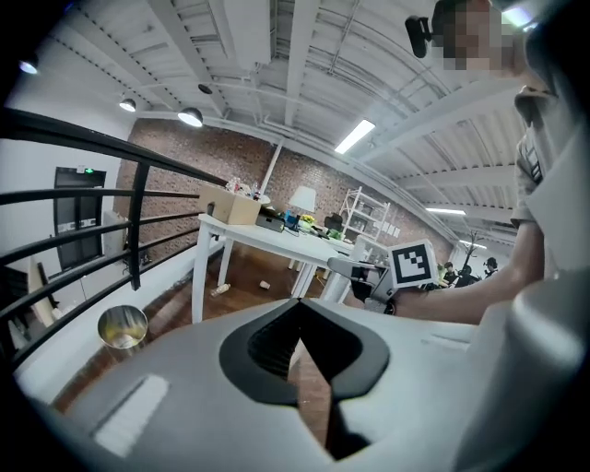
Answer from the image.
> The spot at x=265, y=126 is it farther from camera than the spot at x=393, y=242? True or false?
false
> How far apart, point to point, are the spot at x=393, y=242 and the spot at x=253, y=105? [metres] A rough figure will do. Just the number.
5.4
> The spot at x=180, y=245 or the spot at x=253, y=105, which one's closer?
spot at x=253, y=105
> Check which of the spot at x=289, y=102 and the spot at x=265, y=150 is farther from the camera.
spot at x=265, y=150
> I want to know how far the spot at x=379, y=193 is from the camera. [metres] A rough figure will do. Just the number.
3.7
